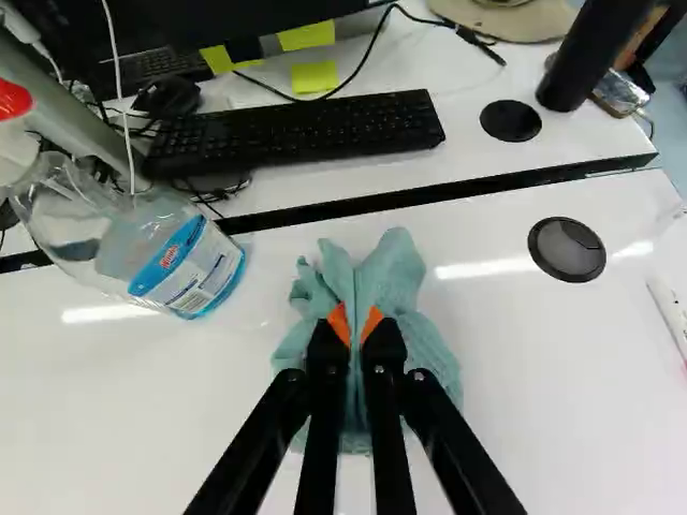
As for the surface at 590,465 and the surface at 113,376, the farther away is the surface at 113,376.
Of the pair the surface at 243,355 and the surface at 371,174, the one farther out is the surface at 371,174.
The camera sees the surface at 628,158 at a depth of 0.36 m.
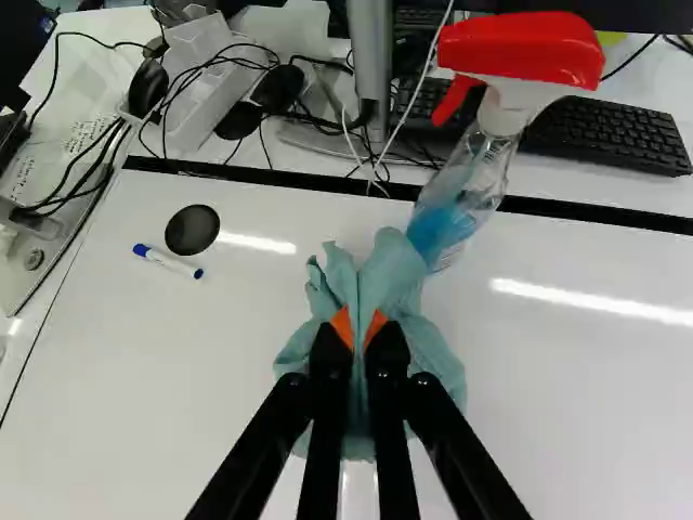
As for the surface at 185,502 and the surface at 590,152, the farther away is the surface at 590,152.
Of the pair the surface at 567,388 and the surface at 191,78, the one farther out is the surface at 191,78.
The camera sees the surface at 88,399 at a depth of 0.34 m.
